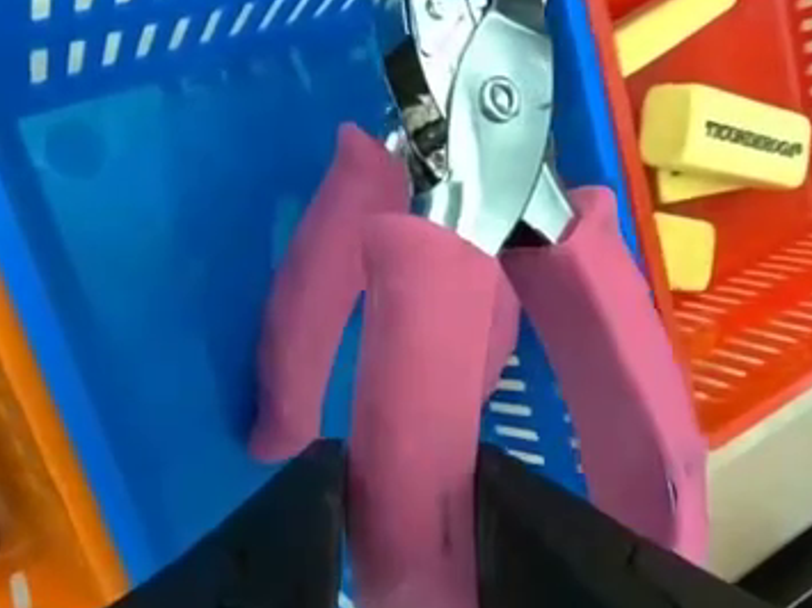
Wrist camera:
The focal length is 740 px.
With depth held fixed, what translation aligns the gripper with the pink handle at column 577, row 277? Answer in metres. Reply in plain English.
Depth aside, aligning with the pink handle at column 577, row 277 needs a move of 0.035 meters to the right and 0.020 meters up.

Please tell me the depth of the pink handle at column 577, row 277 as seen from the camera. Answer in metres. Reply in plain English.
Looking through the camera, the pink handle at column 577, row 277 is about 0.136 meters away.

How far do I need to slide sideways to line up with the small yellow block at column 687, row 234? Answer in metres. Reply in plain English.
Compared with the fingertips, the small yellow block at column 687, row 234 sits off to the side by 0.097 meters to the right.

How far into the scene is the small yellow block at column 687, row 234, counting from the camera? Answer in metres. Reply in plain English.
The camera depth at the small yellow block at column 687, row 234 is 0.223 meters.

